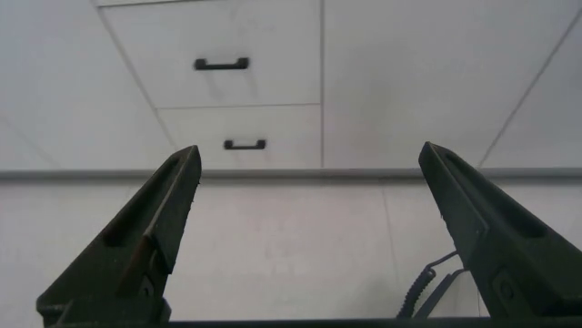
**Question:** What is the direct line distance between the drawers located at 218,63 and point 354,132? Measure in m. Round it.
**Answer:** About 0.33 meters.

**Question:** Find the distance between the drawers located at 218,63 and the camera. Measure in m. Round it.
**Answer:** About 0.58 meters.

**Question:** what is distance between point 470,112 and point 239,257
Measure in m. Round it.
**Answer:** About 0.65 meters.

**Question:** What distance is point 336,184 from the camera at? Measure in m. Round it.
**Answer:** About 0.91 meters.

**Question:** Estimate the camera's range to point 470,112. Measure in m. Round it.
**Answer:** About 0.64 meters.

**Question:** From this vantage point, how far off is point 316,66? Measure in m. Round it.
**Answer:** About 0.57 meters.

